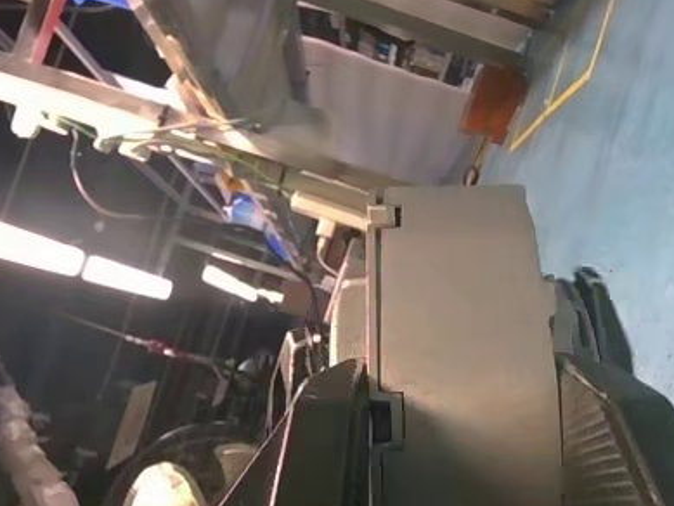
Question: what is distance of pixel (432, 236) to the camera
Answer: It's 4.1 in away.

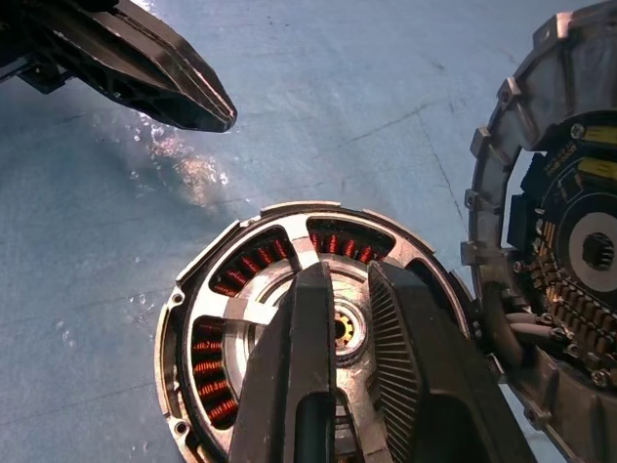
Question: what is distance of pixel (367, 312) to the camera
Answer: It's 4.1 in away.

